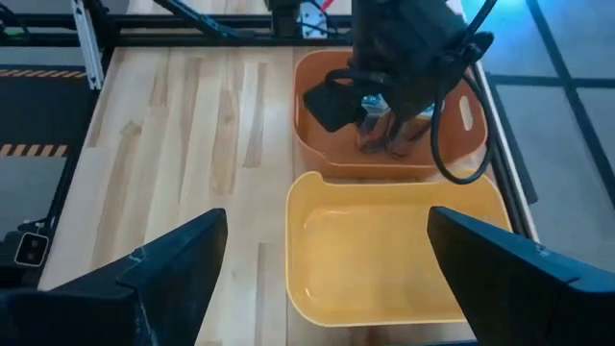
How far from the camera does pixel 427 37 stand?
25.1cm

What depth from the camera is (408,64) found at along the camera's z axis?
273 millimetres

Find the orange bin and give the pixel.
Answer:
(317,308)

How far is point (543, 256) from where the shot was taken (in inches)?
2.73

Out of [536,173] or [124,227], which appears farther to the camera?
[536,173]

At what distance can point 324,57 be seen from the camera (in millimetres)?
500

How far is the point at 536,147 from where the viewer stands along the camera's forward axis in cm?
152.4

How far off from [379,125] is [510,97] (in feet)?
5.108

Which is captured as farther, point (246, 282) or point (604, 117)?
point (604, 117)

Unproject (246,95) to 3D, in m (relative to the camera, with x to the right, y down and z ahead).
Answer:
(-0.114, -0.148, 0.600)

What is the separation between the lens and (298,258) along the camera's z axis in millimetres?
464

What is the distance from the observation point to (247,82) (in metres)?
0.614

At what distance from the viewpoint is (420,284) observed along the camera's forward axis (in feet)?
1.491

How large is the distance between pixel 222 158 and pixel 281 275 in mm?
223

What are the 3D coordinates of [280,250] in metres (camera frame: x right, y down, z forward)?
(-0.039, 0.120, 0.479)

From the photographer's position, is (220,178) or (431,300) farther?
(220,178)

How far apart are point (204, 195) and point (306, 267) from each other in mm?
204

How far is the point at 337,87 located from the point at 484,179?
22.7cm
